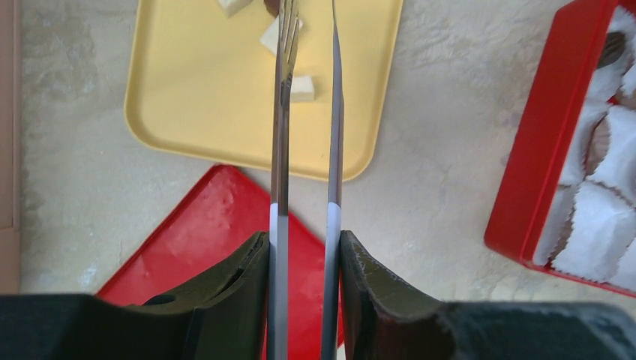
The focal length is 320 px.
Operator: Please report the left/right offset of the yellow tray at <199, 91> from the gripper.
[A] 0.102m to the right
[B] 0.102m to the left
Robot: [B]
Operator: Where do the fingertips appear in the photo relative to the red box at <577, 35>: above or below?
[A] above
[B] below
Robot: [B]
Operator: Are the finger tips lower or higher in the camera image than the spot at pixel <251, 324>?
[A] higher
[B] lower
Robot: [A]
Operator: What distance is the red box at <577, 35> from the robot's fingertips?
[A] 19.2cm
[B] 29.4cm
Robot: [B]
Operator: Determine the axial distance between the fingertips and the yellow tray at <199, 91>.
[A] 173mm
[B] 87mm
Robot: [A]
